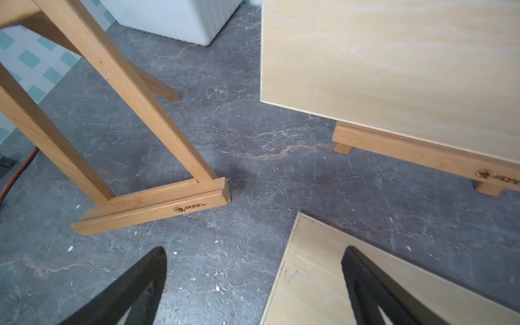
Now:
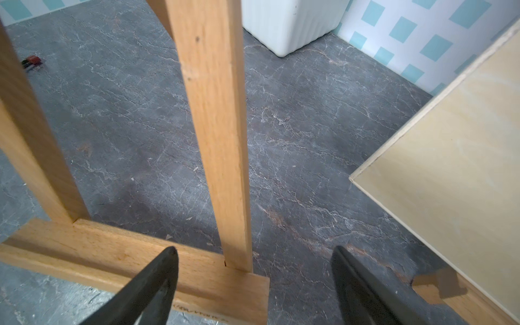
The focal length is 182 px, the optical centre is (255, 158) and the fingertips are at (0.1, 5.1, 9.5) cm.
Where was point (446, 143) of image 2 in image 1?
[281, 47]
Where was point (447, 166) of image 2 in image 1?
[290, 59]
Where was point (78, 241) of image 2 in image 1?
[115, 207]
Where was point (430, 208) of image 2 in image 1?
[301, 90]
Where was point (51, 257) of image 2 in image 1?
[102, 215]
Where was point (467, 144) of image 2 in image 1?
[289, 41]
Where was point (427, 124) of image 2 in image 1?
[268, 42]
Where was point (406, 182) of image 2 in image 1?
[283, 82]
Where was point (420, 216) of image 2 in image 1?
[301, 99]
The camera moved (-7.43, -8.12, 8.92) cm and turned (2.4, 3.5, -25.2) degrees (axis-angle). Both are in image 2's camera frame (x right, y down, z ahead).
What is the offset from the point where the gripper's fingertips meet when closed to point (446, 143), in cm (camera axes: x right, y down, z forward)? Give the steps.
In image 1: (281, 47)
Lens distortion: small
Corrected for the turn = (281, 47) rotated by (-2.4, -3.5, 25.2) degrees = (311, 77)
Parallax in x = 311 - 446 = -135 px
Pixels from centre = 311 - 255 = 56 px
Depth = (focal length * move right - pixels from centre * move ahead) / parallax = (182 * (-7.43) - 56 * 8.92) / (-135) = (-1352.26 - 499.52) / (-135) = -1851.78 / (-135) = 13.7 cm
Right of the camera = (x - centre x) * depth / focal length = (446 - 255) * 13.7 / 182 = 14.4 cm
Down from the camera = (y - centre y) * depth / focal length = (143 - 158) * 13.7 / 182 = -1.1 cm
Offset = (right, down, depth) - fingertips = (14.4, -1.1, 13.7) - (0.1, 5.1, 9.5) = (14.3, -6.2, 4.2) cm
Is that point where the fingertips would close? no
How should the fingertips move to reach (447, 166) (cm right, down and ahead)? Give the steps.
In image 1: (290, 59)
Lens distortion: small
Corrected for the turn = (290, 59) rotated by (-2.4, -3.5, 25.2) degrees = (314, 91)
Parallax in x = 314 - 447 = -133 px
Pixels from centre = 314 - 255 = 59 px
Depth = (focal length * move right - pixels from centre * move ahead) / parallax = (182 * (-7.43) - 59 * 8.92) / (-133) = (-1352.26 - 526.28) / (-133) = -1878.54 / (-133) = 14.1 cm
Right of the camera = (x - centre x) * depth / focal length = (447 - 255) * 14.1 / 182 = 14.9 cm
Down from the camera = (y - centre y) * depth / focal length = (166 - 158) * 14.1 / 182 = 0.6 cm
Offset = (right, down, depth) - fingertips = (14.9, 0.6, 14.1) - (0.1, 5.1, 9.5) = (14.8, -4.5, 4.6) cm
Is that point where the fingertips would close? no
